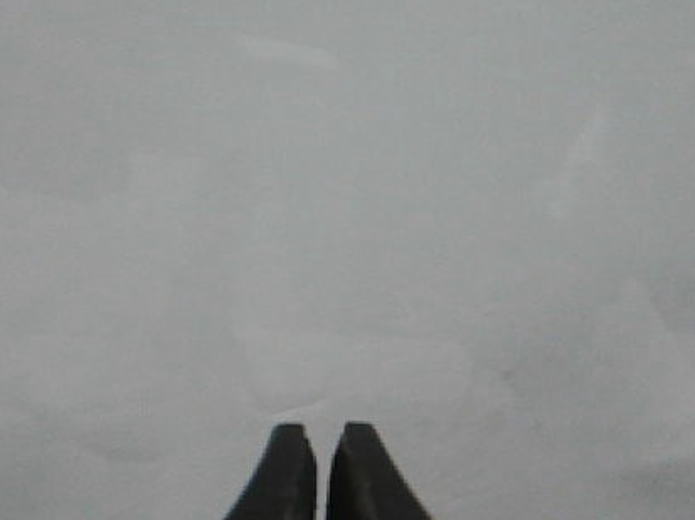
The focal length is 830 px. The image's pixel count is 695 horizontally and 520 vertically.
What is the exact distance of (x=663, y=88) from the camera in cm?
22.1

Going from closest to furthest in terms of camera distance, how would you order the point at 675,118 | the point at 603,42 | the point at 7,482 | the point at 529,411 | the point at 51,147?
the point at 51,147 < the point at 7,482 < the point at 603,42 < the point at 675,118 < the point at 529,411

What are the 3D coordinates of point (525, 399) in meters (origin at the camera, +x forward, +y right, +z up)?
(0.250, 0.053, -0.042)

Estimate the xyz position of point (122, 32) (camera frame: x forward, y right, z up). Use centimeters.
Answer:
(14.9, -4.1, 4.1)

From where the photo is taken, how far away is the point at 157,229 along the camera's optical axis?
16.9cm

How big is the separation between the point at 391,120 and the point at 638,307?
0.117m

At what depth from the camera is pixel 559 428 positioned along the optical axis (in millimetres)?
265

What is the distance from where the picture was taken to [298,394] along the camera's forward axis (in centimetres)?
20.6

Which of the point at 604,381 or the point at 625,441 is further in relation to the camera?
the point at 625,441

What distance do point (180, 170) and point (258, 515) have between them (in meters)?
0.094

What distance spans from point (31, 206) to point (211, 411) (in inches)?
2.63

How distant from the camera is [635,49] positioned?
8.28 inches

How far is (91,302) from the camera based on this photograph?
0.169 m

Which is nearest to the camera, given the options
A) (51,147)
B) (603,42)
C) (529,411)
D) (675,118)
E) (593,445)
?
(51,147)

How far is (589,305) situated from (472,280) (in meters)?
0.048

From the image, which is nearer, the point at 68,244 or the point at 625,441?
the point at 68,244

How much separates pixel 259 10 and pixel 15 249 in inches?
2.58

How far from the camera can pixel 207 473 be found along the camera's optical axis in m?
0.203

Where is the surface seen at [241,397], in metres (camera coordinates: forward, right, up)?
(0.198, -0.025, -0.033)

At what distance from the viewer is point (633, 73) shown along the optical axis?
8.41 inches

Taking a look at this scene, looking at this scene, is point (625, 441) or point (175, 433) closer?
point (175, 433)

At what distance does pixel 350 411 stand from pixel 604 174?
0.304 feet

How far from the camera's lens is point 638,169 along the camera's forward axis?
230 mm
